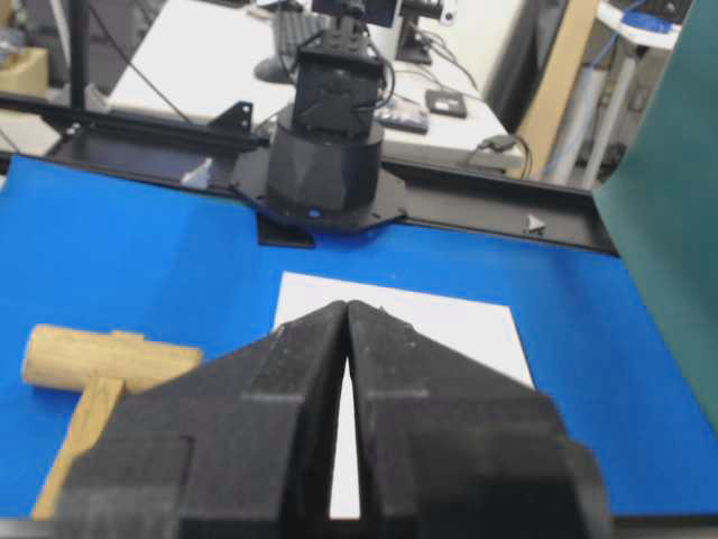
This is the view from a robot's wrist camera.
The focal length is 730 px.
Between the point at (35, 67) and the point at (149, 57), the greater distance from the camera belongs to the point at (35, 67).
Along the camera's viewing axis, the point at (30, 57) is 234.3 cm out.
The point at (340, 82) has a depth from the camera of 61.4 cm.
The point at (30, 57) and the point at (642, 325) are 225.5 cm apart.
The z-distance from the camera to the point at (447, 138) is 104.4 cm.
